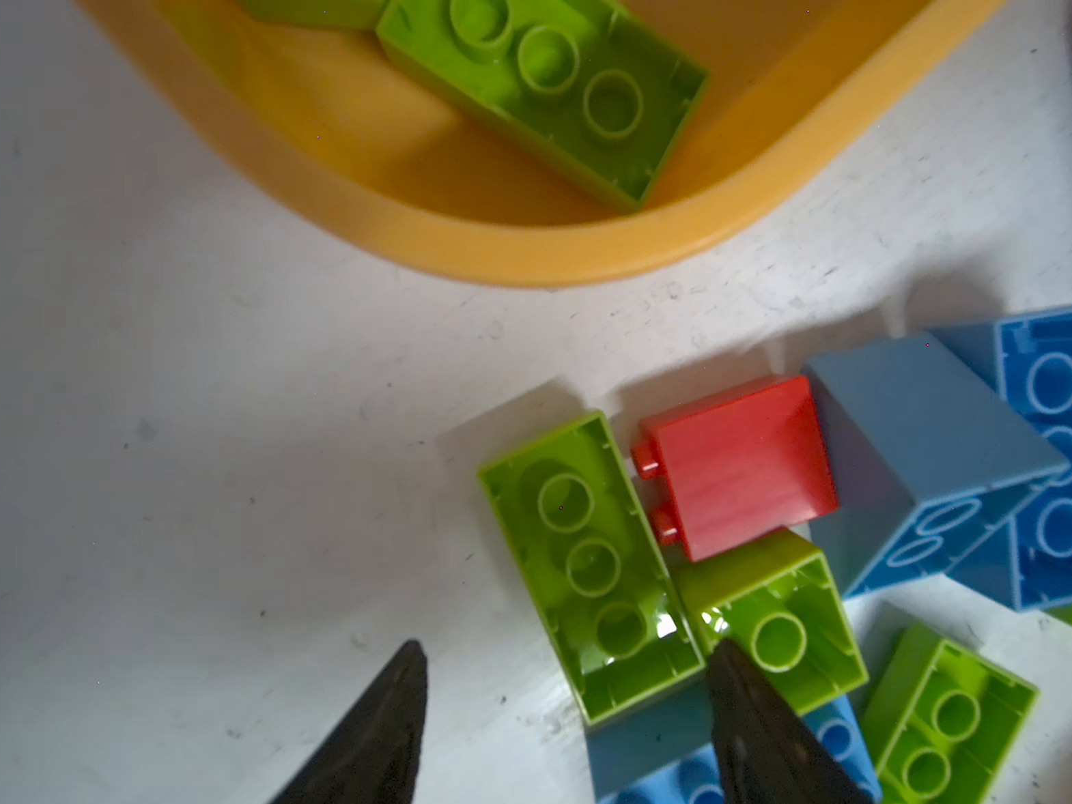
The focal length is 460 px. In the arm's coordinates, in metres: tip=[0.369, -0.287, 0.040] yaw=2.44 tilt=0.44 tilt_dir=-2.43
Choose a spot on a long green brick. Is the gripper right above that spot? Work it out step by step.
Long green brick: at (588, 560)
Where the gripper would land: (558, 630)
Gap right in the picture ≈ 0.008 m
Gap up in the picture ≈ 0.014 m
Picture right, in the arm's axes = (cos(yaw), sin(yaw)) = (cos(2.44), sin(2.44)) = (-0.764, 0.645)
Picture up, in the arm's axes = (-sin(yaw), cos(yaw)) = (-0.645, -0.764)
Move = gap right * picture right + gap up * picture up = 0.008 * (-0.764, 0.645) + 0.014 * (-0.645, -0.764) = (-0.015, -0.006) m
Goal = tip + move = (0.369, -0.287) + (-0.015, -0.006) = (0.354, -0.293) m
Distance to move = sqrt((-0.015)^2 + (-0.006)^2) = 0.016 m
Lined up (within 0.02 m)? 0.016 < 0.02, so yes
